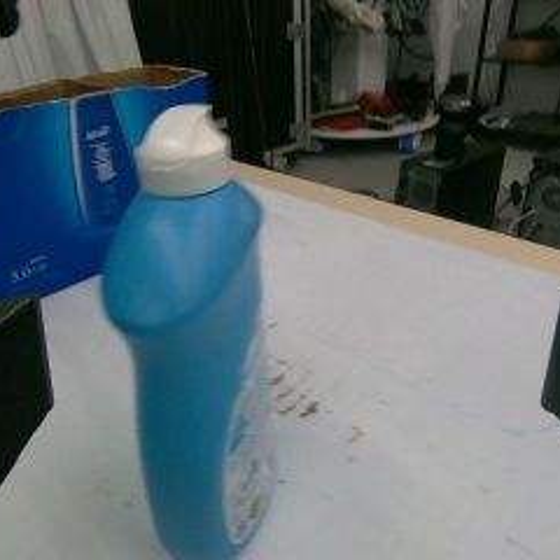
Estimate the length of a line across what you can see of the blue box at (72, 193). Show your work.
Physical span ~ 19.7 cm
Edge pixels: (50, 82), (89, 276)
Span in the image = sqrt((89 - 50)**2 + (276 - 82)**2) = 198 px
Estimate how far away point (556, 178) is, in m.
1.510
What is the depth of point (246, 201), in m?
0.191
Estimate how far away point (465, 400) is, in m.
0.318
